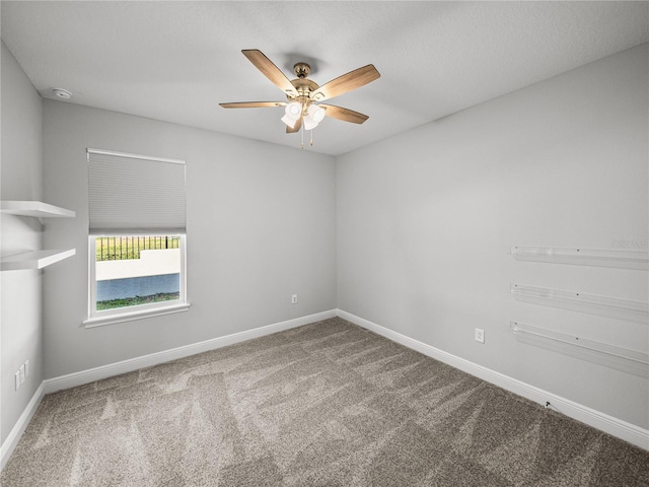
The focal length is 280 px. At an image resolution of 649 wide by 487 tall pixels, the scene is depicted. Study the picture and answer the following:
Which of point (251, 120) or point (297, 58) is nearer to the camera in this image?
point (297, 58)

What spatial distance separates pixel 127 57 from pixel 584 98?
323 centimetres

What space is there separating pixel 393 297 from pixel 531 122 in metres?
2.26

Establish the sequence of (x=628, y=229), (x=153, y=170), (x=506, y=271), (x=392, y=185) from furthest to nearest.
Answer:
(x=392, y=185) > (x=153, y=170) > (x=506, y=271) > (x=628, y=229)

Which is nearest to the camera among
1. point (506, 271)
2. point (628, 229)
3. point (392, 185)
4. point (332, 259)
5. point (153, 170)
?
point (628, 229)

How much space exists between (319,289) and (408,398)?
7.02 ft

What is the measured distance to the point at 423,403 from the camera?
2291 mm

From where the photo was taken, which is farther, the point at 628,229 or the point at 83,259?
the point at 83,259

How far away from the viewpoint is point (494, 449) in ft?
5.95

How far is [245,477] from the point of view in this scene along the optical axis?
5.31 ft

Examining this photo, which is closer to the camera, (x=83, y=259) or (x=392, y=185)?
(x=83, y=259)

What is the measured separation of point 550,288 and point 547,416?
96 centimetres

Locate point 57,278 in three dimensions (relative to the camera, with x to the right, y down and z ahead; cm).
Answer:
(-237, 31, 249)

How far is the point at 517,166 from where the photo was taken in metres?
2.38

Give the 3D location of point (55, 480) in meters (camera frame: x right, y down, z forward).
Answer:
(-1.54, 1.36, 1.61)

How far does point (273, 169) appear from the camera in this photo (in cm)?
372

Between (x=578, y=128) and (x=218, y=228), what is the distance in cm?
344

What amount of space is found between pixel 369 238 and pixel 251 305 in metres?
1.80

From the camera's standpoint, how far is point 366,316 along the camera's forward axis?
3.95m

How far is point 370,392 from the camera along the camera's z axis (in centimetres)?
245

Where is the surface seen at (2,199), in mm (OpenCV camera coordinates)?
(-1997, -274, 1736)

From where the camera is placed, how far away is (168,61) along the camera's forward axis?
6.36ft

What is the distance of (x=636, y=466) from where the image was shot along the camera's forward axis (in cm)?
169
